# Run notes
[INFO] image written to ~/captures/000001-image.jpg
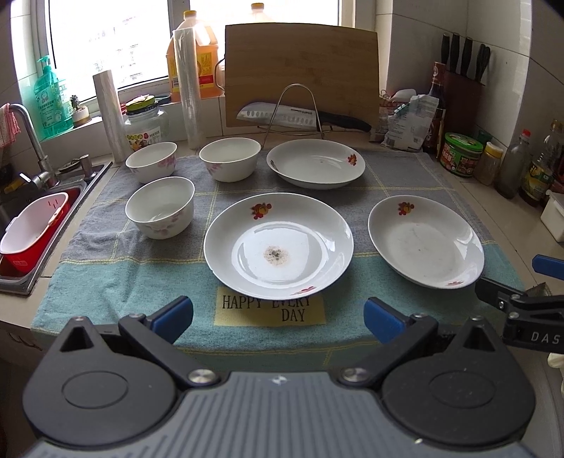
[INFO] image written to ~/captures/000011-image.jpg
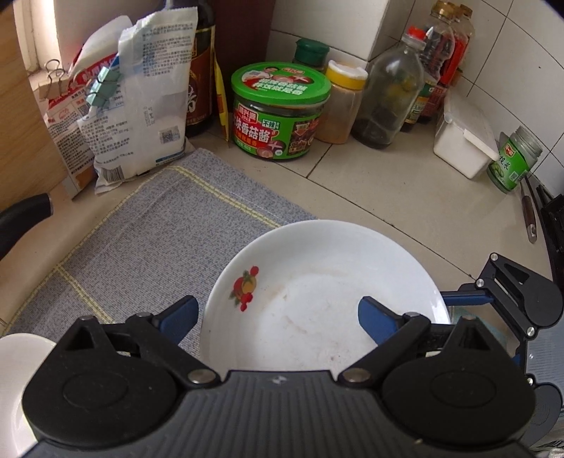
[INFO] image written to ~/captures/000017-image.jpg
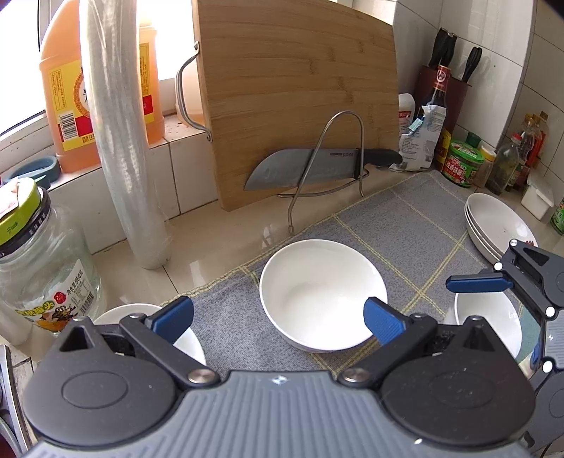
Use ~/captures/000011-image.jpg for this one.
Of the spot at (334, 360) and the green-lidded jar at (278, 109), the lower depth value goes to the spot at (334, 360).
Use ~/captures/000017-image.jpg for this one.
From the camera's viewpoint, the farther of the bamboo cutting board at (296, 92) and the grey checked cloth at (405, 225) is the grey checked cloth.
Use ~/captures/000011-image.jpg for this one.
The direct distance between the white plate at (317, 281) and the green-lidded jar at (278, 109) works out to 15.5cm.
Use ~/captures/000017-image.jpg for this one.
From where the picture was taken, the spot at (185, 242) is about 31.0cm away.
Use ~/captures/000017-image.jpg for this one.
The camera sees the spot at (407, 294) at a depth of 28.0cm.
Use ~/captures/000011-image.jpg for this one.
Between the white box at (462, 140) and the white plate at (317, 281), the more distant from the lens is the white box.
